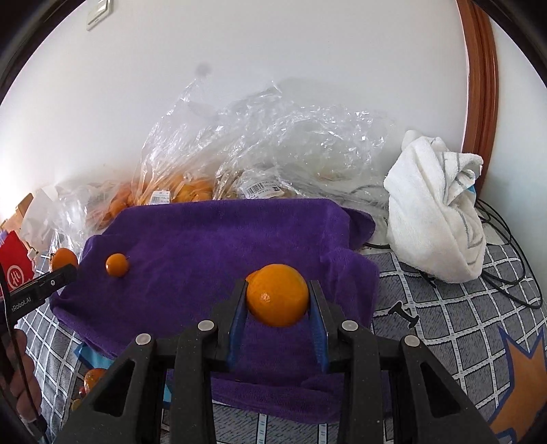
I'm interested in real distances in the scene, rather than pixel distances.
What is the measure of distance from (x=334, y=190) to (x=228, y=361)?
0.27m

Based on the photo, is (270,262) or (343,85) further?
(343,85)

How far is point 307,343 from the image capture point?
149 millimetres

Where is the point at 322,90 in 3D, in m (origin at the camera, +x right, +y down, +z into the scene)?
(0.076, -0.241, 0.293)

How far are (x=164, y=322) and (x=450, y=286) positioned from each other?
298 millimetres

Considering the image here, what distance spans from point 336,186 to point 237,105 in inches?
8.28

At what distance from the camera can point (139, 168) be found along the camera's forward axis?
328mm

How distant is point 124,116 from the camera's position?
1.011ft

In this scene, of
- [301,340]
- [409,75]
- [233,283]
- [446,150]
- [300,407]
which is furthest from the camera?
[409,75]

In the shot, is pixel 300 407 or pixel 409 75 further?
pixel 409 75

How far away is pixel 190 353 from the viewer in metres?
0.06

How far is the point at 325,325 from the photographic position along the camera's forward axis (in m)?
0.08

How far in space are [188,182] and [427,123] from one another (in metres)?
0.47

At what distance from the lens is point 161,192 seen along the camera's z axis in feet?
1.04

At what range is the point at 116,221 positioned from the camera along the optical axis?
26.3 centimetres

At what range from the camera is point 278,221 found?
0.25 meters

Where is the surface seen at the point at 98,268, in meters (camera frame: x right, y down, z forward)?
(-0.246, 0.050, 0.208)
